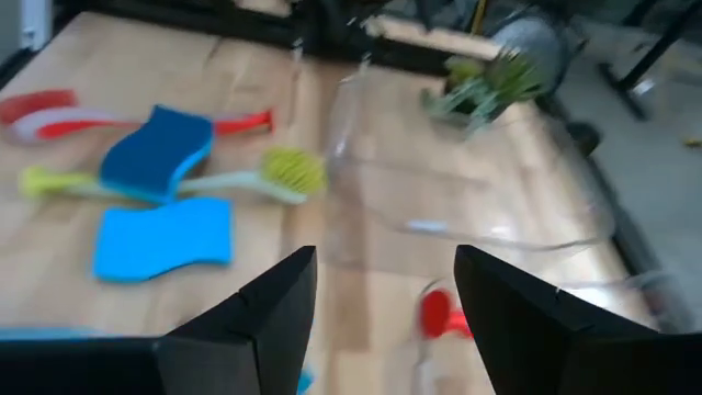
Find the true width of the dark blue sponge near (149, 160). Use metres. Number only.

0.065

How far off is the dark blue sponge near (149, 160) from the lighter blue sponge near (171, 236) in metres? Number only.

0.078

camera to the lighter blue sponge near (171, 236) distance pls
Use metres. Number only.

0.306

